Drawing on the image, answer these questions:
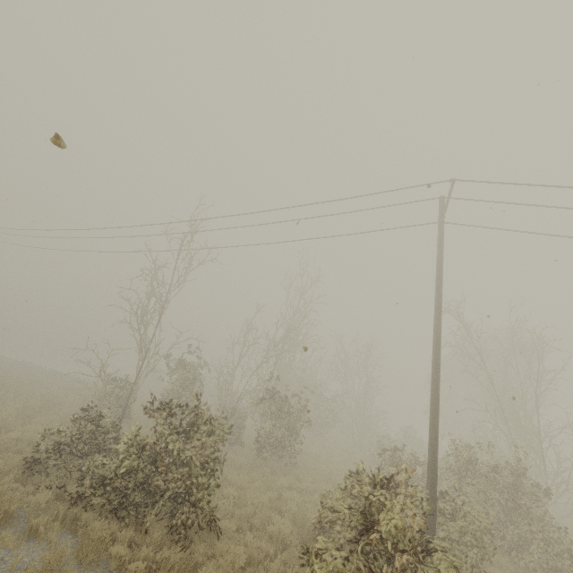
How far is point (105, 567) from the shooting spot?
6016 millimetres

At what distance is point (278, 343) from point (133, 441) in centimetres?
1006

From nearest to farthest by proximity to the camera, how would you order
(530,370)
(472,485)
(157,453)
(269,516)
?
1. (157,453)
2. (269,516)
3. (472,485)
4. (530,370)

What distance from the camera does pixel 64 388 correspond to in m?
22.6

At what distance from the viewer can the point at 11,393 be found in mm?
17375

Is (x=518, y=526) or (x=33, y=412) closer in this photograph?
(x=518, y=526)

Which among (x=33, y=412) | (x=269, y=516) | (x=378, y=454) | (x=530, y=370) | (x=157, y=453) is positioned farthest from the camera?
(x=530, y=370)

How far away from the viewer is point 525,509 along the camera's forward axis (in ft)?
32.9

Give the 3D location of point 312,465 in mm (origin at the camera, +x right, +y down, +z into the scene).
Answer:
(1436, 10053, 16125)

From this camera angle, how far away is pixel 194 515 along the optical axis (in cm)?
702

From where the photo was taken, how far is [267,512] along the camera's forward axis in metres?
9.55

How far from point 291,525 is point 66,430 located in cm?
761

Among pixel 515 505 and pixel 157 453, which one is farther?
pixel 515 505

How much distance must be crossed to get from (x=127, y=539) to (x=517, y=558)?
1190 cm

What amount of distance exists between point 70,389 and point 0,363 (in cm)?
1249

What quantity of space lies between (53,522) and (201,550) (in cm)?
377

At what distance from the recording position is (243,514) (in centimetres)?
884

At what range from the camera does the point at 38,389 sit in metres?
19.8

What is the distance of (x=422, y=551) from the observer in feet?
16.3

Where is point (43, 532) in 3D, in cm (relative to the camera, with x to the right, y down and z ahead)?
(-541, 547, 638)

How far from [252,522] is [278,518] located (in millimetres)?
845

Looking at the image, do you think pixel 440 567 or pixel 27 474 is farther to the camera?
pixel 27 474

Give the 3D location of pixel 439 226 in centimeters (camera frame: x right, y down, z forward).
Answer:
(577, -225, 1082)
